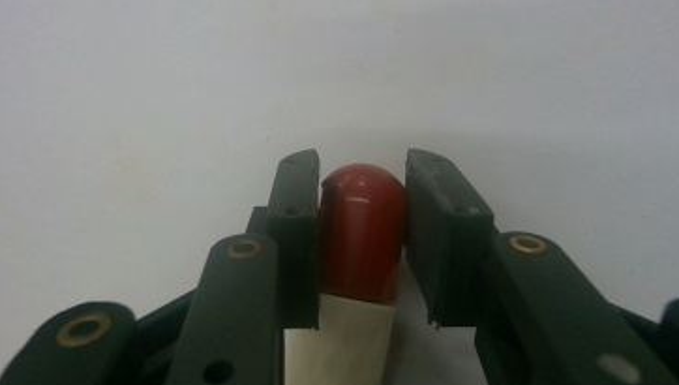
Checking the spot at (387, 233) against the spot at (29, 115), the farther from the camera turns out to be the spot at (29, 115).
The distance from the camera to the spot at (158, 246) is 0.142 metres.
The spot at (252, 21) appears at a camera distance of 0.163 metres.
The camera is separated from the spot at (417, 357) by 0.109 metres.
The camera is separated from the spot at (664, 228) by 0.103 metres.
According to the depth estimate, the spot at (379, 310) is 0.090 metres from the camera.
